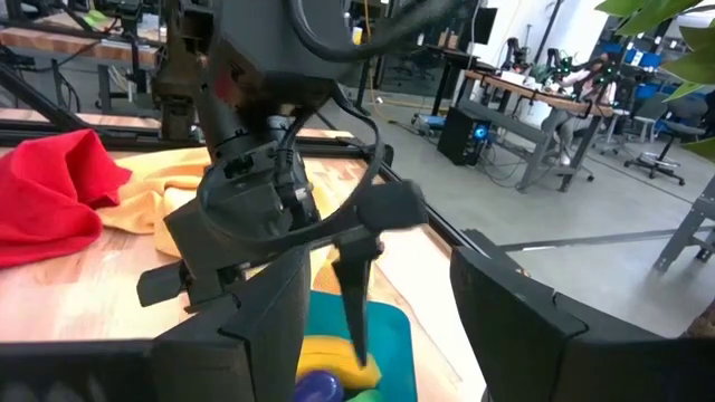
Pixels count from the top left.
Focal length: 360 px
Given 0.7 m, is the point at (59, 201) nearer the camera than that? Yes.
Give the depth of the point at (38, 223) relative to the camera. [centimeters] Around 36.5 cm.
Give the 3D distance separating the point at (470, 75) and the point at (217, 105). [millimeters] Around 3888 mm.
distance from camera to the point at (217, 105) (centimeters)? Around 21.4 cm.
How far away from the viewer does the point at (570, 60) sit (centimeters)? Around 319.2 cm.
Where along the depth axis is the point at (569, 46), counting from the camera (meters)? Around 3.778 m.
